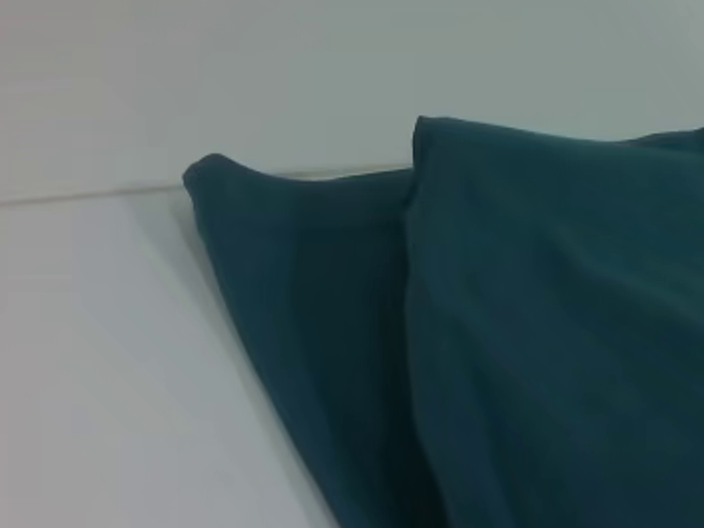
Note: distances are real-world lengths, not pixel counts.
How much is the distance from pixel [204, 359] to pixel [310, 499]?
4.7 cm
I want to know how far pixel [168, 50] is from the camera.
39.2 cm
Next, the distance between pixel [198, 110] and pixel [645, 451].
17.2 cm
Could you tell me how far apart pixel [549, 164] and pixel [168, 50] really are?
12.8 cm
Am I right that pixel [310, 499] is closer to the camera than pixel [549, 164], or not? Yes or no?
yes
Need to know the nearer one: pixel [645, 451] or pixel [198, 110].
pixel [645, 451]
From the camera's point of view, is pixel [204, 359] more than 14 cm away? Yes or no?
yes
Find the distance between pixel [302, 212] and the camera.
32.3 cm
